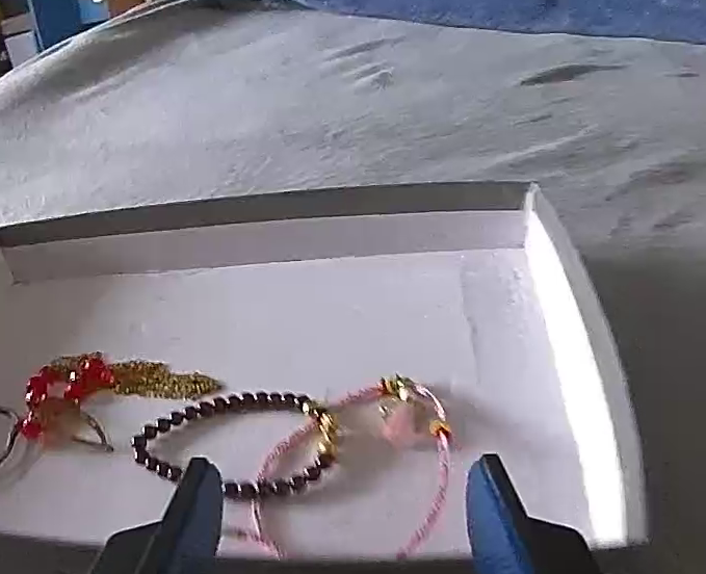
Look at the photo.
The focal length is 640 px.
Input: Need depth of the point at <687, 386> from the camera.
Output: 22.2 cm
Input: For this image, determine the depth of the point at <550, 21>.
Output: 78.5 cm
Input: please estimate depth for the point at <238, 92>
Output: 58.0 cm
